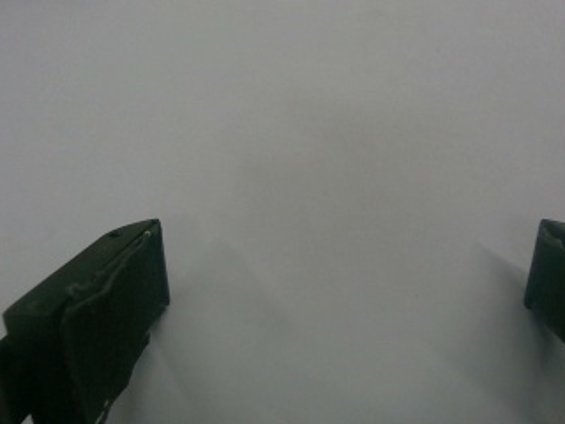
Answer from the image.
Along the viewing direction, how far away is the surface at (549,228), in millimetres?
73 millimetres
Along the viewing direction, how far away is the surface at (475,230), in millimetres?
104 millimetres
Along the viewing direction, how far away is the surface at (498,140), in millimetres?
119 millimetres
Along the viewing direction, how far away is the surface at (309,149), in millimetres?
122 millimetres
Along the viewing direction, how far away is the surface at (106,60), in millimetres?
152 millimetres
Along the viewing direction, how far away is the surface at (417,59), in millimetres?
140 millimetres
